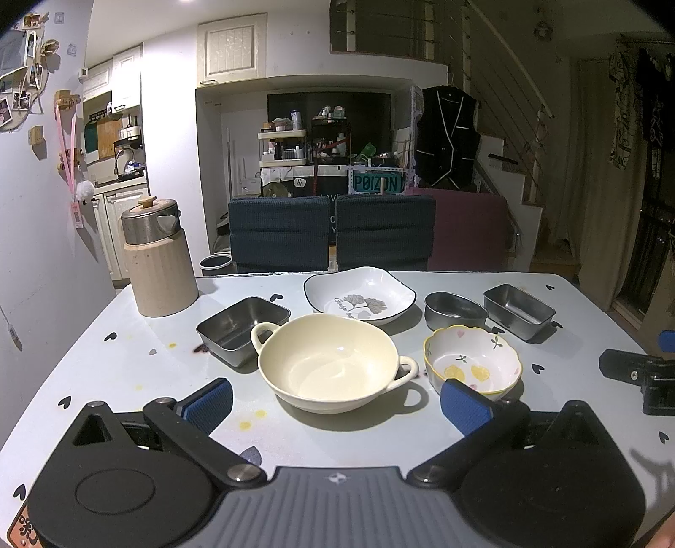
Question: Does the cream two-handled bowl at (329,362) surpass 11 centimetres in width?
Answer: yes

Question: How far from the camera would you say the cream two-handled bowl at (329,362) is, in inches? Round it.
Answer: 17 inches

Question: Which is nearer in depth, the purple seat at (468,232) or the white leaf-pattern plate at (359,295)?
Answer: the white leaf-pattern plate

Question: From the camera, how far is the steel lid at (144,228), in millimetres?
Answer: 482 millimetres

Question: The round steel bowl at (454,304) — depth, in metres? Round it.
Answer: 0.54 metres

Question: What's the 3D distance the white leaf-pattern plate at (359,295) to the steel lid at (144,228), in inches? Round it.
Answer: 17 inches

